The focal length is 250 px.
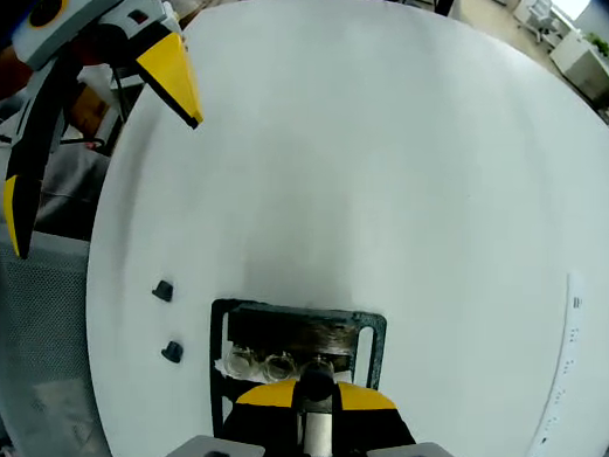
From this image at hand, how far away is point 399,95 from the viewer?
8.96 inches

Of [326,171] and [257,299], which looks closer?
[257,299]

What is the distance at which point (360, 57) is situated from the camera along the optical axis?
0.244 metres

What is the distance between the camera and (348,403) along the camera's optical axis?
0.238 ft

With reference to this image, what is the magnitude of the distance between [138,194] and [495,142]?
39.6 cm

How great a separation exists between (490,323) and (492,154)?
0.178 metres

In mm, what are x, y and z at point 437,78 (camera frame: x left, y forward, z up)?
(-160, 234, 192)

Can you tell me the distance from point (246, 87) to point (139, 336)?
28.2cm

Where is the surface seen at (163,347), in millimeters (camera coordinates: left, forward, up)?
(132, 183, -105)

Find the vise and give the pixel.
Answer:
[299, 311]

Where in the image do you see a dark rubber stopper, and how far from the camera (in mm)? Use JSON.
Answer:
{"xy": [316, 380], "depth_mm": 108}

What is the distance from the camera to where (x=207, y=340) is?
0.598ft

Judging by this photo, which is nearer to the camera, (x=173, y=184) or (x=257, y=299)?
(x=257, y=299)

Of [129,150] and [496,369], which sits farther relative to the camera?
[129,150]

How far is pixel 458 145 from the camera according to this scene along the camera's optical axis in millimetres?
211

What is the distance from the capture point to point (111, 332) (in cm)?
18.8

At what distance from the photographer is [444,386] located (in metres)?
0.160

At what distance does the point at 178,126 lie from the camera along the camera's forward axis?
23.5 cm

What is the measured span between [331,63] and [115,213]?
0.294 m
